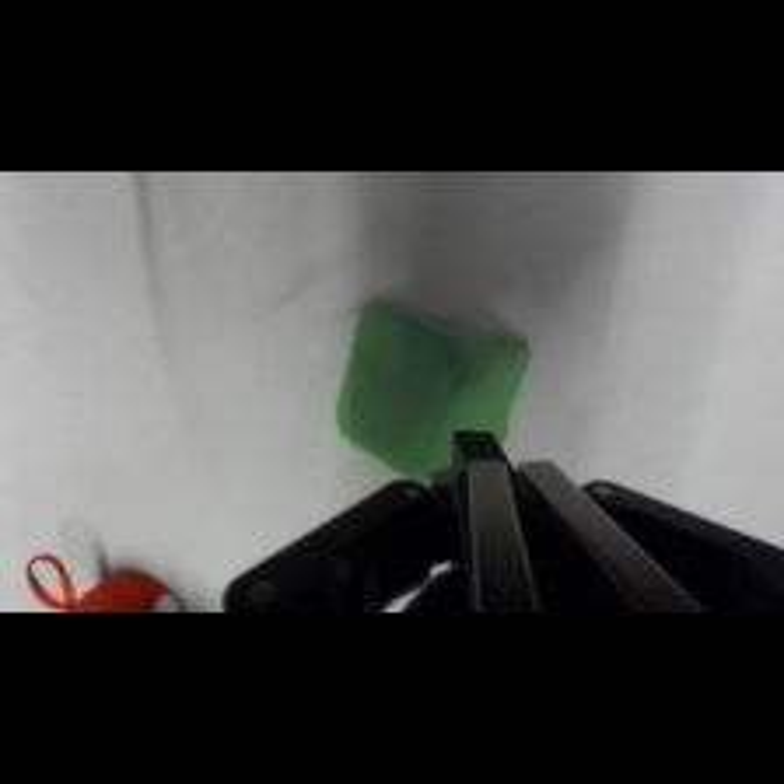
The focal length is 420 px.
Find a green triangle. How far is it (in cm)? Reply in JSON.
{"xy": [428, 390], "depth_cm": 20.8}
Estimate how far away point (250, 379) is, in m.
0.242
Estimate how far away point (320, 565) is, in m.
0.086
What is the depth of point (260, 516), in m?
0.265
